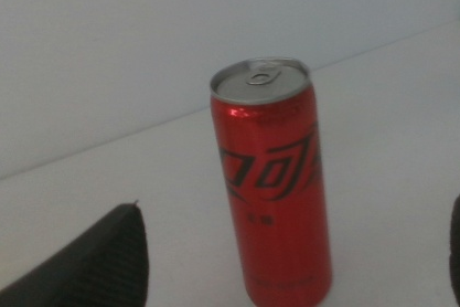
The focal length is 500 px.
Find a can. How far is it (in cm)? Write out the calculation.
Location: (268, 180)
Opposite edges: (226, 188), (322, 179)
Apparent size = √((322 − 226)² + (188 − 179)²) = 96 px
True size ≈ 5.2 cm
Depth = focal length × true size / apparent size = 500 × 5.2 / 96 = 27.1 cm
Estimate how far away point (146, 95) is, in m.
0.546
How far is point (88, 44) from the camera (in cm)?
49.4
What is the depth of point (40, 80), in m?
0.480
